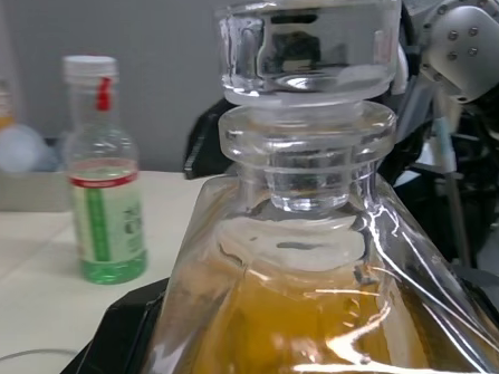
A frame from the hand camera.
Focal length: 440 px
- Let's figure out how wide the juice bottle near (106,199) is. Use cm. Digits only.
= 5.9
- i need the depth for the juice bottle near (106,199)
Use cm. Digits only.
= 38.0
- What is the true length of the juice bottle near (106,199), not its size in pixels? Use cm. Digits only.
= 19.6
